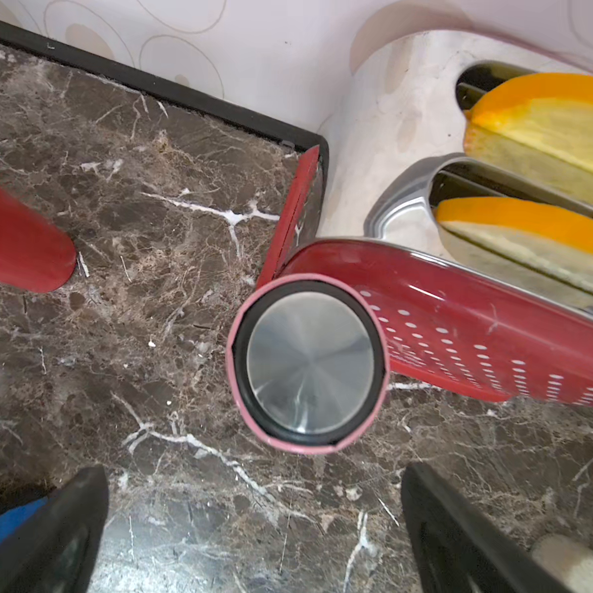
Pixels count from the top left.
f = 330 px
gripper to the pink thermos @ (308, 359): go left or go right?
right
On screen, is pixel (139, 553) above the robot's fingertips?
no
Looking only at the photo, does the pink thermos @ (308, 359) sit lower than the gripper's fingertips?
no
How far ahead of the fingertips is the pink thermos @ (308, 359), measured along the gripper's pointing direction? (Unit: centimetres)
4.0
